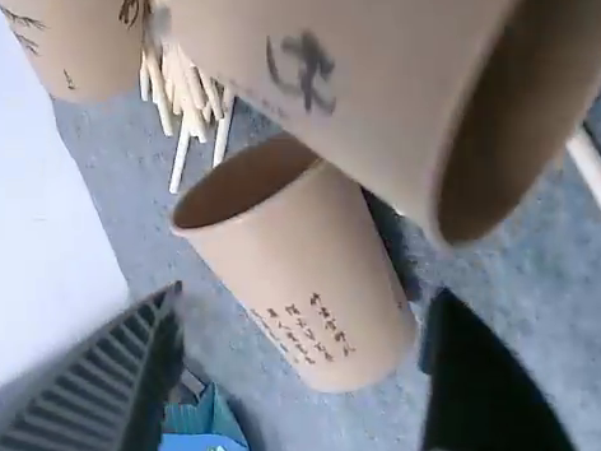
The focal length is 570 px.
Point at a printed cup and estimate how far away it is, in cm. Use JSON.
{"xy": [299, 277], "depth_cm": 19.7}
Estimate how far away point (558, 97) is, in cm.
12.7
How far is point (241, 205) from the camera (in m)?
0.232
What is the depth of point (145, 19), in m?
0.262
